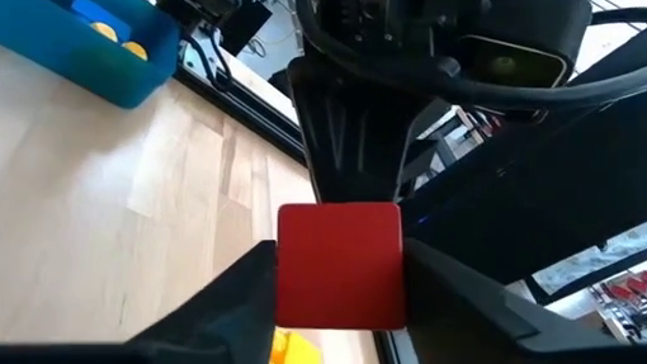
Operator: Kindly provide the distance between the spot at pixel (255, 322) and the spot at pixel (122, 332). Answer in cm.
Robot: 25.0 cm
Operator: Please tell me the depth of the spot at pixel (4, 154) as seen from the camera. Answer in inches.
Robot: 11.4 in
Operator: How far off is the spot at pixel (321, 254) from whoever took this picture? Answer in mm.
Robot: 99 mm
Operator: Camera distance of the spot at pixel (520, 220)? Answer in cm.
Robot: 199.6 cm
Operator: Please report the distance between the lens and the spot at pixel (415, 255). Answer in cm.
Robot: 9.5 cm
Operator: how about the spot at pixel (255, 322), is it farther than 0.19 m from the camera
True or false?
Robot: false
